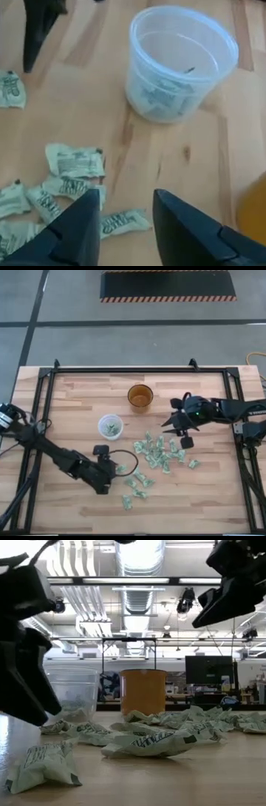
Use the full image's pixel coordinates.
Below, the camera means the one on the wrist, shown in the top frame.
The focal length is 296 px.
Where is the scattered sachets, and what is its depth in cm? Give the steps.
Position in the image: (75, 161)
Edge pixels: (46, 158), (103, 164)
Size in the image = √((103 - 46)² + (164 - 158)²) = 57 px
Real size ≈ 5.5 cm
Depth = focal length · real size / size in the image = 296 · 5.5 / 57 = 28.6 cm
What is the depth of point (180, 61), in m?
0.34
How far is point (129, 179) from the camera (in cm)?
28.6
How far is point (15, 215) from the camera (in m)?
0.25
